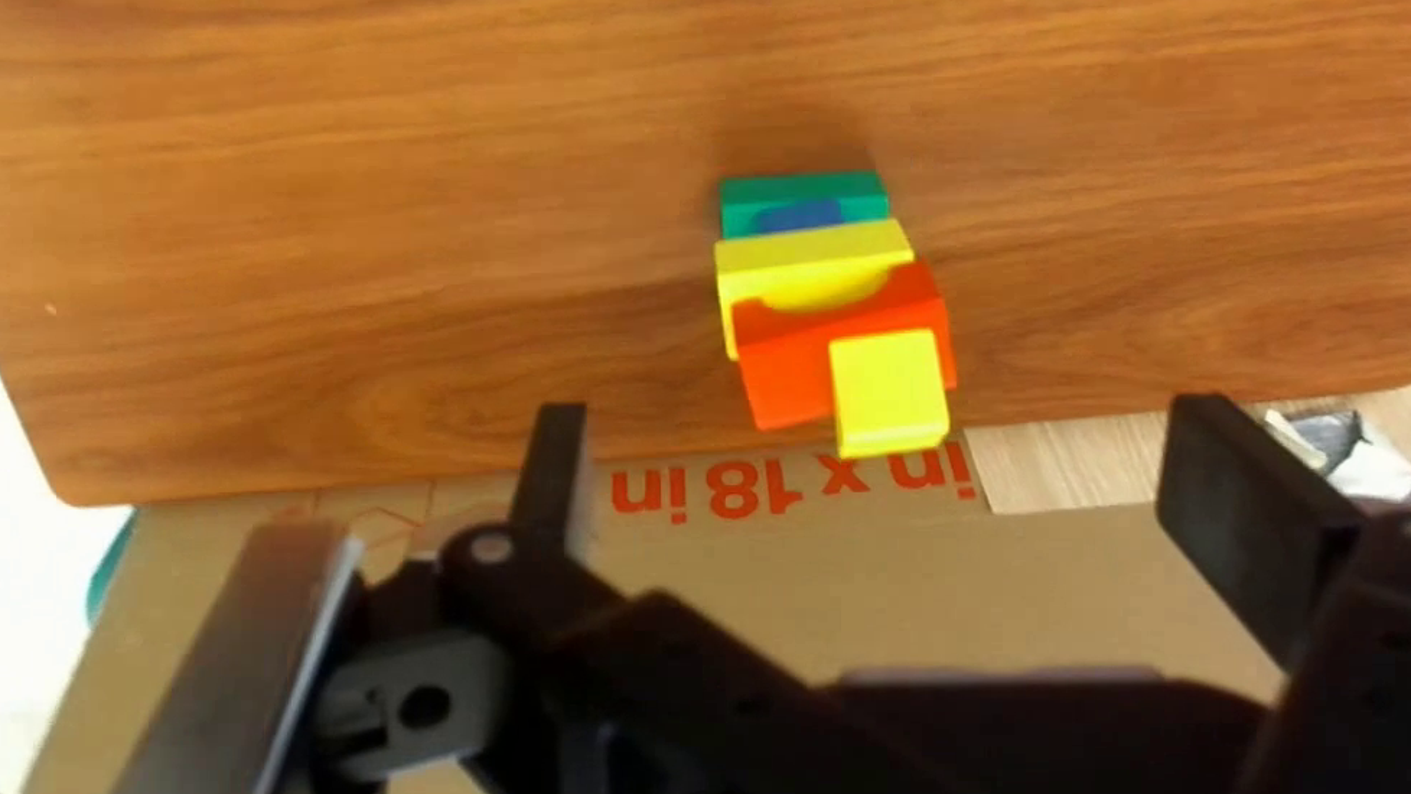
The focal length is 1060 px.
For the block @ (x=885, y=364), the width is 3.2 centimeters.
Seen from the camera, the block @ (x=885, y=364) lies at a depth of 31.4 centimeters.
